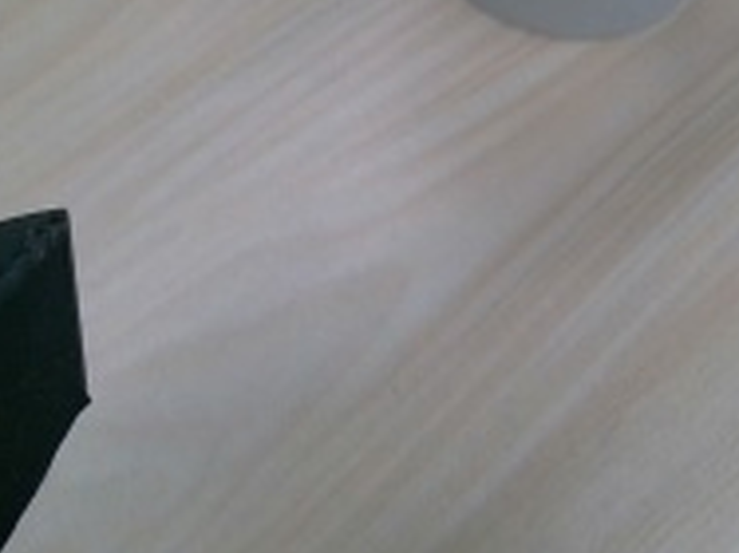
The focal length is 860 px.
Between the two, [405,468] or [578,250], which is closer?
[405,468]

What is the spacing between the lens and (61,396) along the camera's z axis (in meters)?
0.093

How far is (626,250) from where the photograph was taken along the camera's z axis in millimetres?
211

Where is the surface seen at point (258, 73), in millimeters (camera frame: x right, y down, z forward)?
(-30, -56, 232)

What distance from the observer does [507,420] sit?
191mm

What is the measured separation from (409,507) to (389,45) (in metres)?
0.127

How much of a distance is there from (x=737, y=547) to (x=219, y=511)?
10.7 cm

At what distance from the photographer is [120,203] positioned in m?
0.212

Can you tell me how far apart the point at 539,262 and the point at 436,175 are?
0.113ft

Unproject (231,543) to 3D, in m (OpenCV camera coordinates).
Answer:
(-0.028, 0.054, 0.177)

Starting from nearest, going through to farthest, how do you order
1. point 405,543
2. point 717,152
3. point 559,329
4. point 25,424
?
point 25,424 < point 405,543 < point 559,329 < point 717,152

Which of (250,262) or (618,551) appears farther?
(250,262)

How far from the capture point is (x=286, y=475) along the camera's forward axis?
0.603 feet

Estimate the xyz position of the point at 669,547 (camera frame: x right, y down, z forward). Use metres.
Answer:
(0.062, 0.055, 0.180)

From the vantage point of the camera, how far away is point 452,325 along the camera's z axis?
0.657 feet

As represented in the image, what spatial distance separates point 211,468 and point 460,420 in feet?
0.178

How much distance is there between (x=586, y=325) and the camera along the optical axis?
0.661ft

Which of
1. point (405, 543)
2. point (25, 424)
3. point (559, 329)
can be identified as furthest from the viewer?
point (559, 329)

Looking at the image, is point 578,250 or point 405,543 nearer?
point 405,543

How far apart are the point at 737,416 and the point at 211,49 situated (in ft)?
0.536

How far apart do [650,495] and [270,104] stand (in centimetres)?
13.3

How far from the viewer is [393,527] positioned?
180 millimetres

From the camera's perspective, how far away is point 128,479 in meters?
0.182
